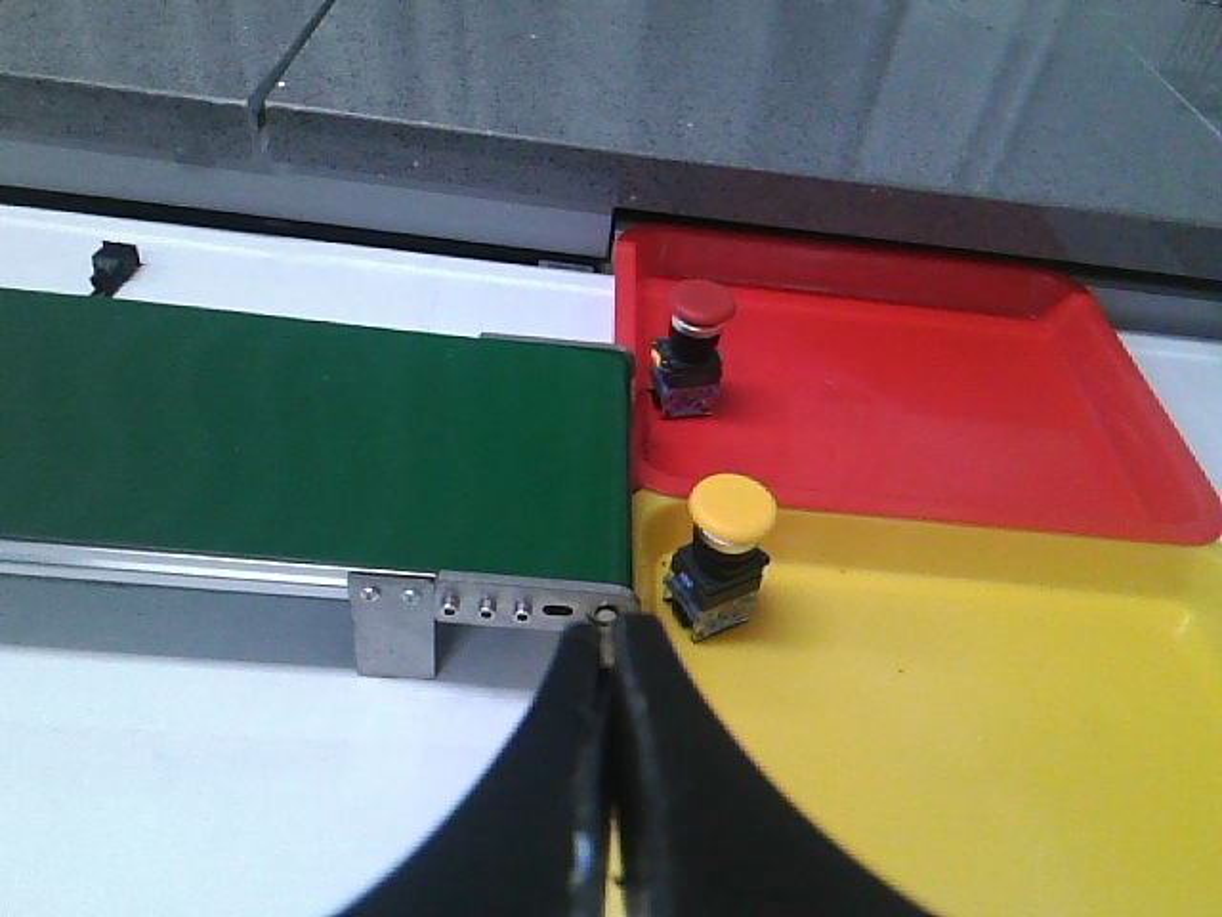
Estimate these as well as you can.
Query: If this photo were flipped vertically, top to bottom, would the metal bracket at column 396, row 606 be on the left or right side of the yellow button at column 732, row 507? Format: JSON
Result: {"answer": "left"}
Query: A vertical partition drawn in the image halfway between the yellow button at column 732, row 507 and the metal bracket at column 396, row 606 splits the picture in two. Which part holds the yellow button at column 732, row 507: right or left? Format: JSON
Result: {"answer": "right"}
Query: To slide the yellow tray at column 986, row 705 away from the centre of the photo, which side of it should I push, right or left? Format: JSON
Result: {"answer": "left"}
